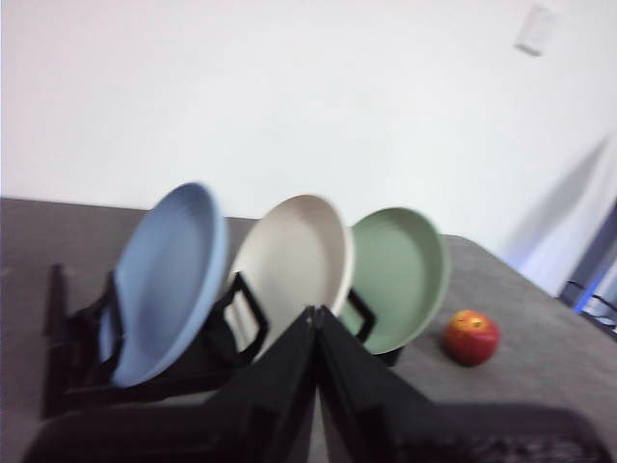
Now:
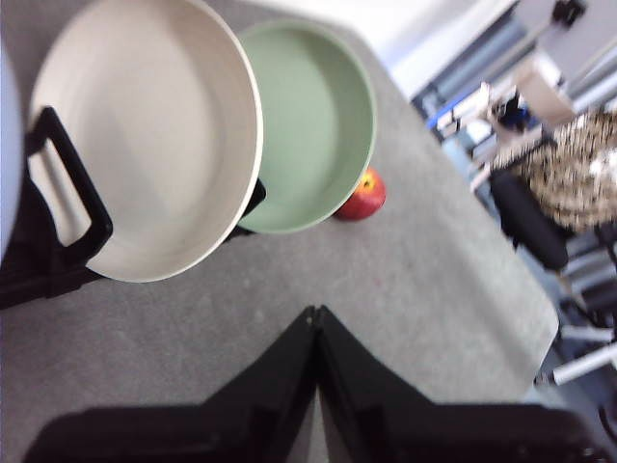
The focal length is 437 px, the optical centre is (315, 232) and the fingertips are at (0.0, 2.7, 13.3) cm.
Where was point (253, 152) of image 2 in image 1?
[343, 270]
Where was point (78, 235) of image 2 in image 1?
[250, 346]
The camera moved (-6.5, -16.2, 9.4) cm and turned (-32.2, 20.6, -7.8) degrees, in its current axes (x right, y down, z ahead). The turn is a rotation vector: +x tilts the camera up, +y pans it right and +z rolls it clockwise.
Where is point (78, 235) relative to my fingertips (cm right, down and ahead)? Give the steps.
Match in image 1: (250, 346)
Lens distortion: small
With the camera's turn undone = (250, 346) rotated by (32.2, -20.6, 7.8) degrees = (65, 65)
Parallax in y = 65 − 235 = -170 px
Pixels from centre = 65 − 232 = -167 px
Depth = (focal length × move down − pixels from centre × move ahead) ÷ parallax = (437 × (-16.2) − (-167) × 9.4) ÷ (-170) = (-7079.4 − (-1569.8)) ÷ (-170) = -5509.6 ÷ (-170) = 32.4 cm
Right of the camera ≈ -17.4 cm
Down from the camera ≈ 0.3 cm
From the fingertips = (right, down, depth) − fingertips = (-17.4, 0.3, 32.4) − (0.0, 2.7, 13.3) = (-17.4, -2.4, 19.1) cm
Between the fingers? no
